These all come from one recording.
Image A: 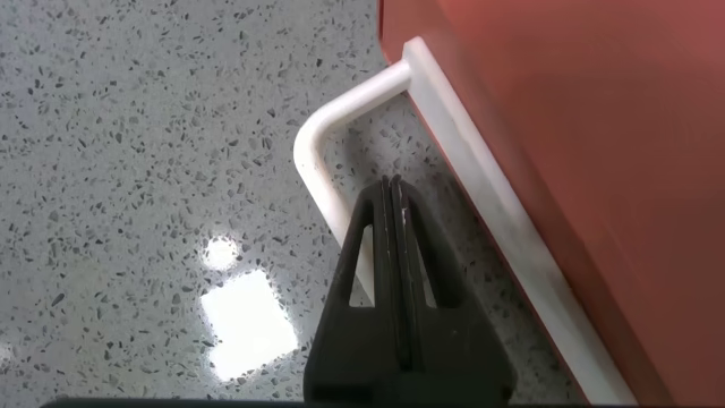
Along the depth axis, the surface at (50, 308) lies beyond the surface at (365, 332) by 98 millimetres.
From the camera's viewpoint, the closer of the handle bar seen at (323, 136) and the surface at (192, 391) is the handle bar seen at (323, 136).
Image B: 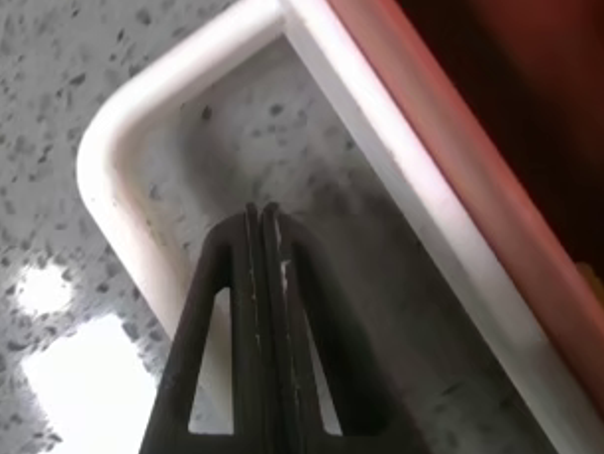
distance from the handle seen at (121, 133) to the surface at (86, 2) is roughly 74 millimetres
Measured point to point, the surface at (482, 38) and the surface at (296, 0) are 37 millimetres apart.
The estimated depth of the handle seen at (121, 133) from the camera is 100 millimetres.
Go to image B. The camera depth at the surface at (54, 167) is 157 millimetres.
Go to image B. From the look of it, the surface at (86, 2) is 156 millimetres from the camera.
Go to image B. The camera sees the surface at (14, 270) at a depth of 157 millimetres.
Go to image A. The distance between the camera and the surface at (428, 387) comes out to 61 millimetres.
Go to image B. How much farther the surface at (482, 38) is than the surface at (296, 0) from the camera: 21 millimetres.
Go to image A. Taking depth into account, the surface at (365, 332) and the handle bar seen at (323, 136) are 73 millimetres apart.
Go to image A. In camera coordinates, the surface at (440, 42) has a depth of 100 millimetres.
